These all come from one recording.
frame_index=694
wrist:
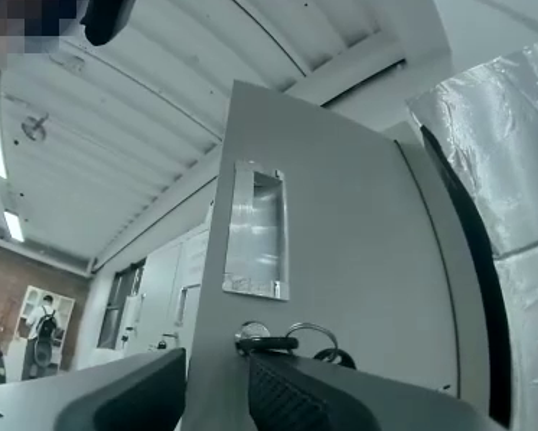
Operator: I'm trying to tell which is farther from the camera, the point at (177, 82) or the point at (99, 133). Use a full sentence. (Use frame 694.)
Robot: Checking the point at (177, 82) against the point at (99, 133), the farther from the camera turns out to be the point at (99, 133).
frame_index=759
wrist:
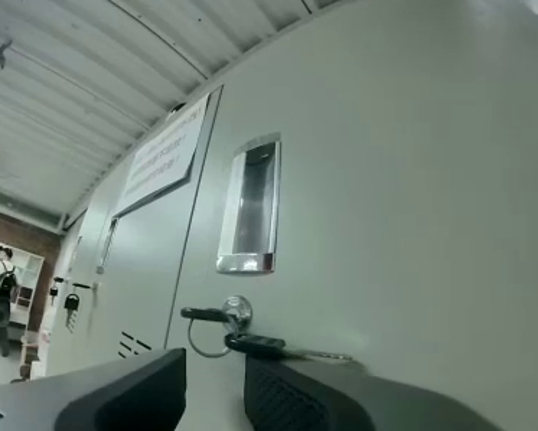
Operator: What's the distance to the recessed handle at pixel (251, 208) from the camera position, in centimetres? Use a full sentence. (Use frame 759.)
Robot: The recessed handle at pixel (251, 208) sits 13 centimeters from the camera.
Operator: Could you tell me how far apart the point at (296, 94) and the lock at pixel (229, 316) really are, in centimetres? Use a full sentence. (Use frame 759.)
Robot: The point at (296, 94) and the lock at pixel (229, 316) sit about 17 centimeters from each other.
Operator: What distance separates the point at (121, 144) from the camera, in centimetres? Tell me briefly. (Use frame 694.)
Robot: The depth of the point at (121, 144) is 148 centimeters.
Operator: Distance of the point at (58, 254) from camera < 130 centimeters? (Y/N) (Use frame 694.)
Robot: N
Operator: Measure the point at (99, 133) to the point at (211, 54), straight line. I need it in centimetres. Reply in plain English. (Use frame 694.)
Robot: Straight-line distance, the point at (99, 133) to the point at (211, 54): 107 centimeters.
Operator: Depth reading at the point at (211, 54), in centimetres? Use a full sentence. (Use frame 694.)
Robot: The picture puts the point at (211, 54) at a depth of 106 centimeters.
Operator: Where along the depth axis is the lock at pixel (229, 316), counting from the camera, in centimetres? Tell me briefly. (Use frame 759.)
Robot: The lock at pixel (229, 316) sits 11 centimeters from the camera.
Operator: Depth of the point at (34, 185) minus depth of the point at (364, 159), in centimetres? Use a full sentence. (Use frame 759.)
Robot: The point at (34, 185) is more remote from the camera than the point at (364, 159) by 205 centimeters.
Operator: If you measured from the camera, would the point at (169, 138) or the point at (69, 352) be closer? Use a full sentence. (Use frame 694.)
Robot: Of the point at (169, 138) and the point at (69, 352), nearest the camera position is the point at (169, 138).
